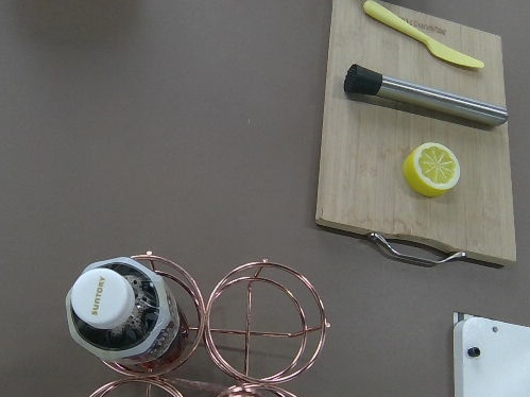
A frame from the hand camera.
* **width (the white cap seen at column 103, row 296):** 3.6 centimetres
